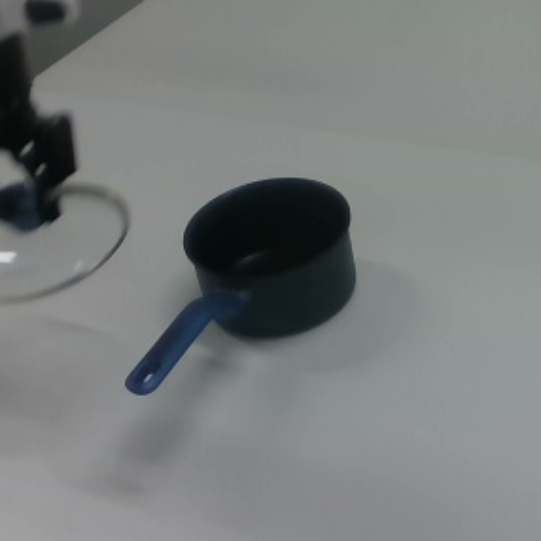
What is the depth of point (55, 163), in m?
0.984
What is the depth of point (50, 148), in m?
0.976
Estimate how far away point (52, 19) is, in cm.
95.5
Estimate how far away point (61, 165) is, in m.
1.007
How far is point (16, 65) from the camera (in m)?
0.965
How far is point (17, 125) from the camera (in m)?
0.980
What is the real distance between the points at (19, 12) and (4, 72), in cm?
5.4
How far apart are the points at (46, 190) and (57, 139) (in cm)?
5.6
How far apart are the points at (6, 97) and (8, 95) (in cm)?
0.2
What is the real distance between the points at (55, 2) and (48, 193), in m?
0.171
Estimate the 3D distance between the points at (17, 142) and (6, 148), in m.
0.011
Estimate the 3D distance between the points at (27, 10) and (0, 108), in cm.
9.3
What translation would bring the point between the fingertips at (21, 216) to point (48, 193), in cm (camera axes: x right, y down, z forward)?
3.5, -2.1, -3.7
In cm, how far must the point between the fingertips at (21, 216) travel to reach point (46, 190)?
5.7
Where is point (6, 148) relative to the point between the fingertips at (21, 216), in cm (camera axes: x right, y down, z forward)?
0.5, -6.0, -5.8
